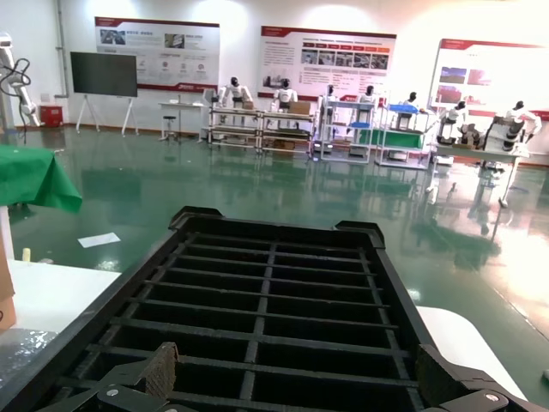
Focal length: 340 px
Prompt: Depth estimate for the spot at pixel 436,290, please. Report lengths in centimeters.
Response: ~224.2 centimeters.

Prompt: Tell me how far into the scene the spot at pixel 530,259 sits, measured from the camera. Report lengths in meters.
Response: ~2.833 meters.

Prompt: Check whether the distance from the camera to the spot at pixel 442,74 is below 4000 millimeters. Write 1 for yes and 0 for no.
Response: 0

